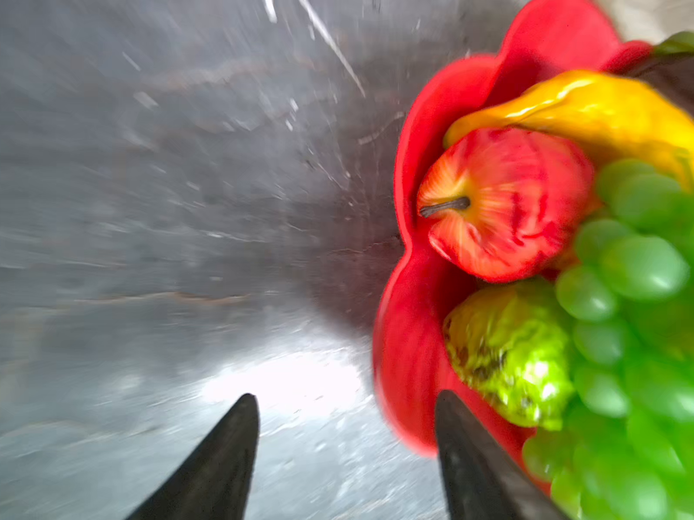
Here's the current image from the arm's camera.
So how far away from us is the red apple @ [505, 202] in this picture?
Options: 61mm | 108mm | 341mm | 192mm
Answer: 108mm
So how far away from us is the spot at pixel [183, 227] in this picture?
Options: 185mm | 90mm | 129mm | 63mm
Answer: 129mm
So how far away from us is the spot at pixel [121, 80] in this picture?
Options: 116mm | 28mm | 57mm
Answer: 116mm
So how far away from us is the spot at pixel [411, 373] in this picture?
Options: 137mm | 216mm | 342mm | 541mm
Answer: 137mm
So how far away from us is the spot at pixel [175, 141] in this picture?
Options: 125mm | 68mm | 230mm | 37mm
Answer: 125mm
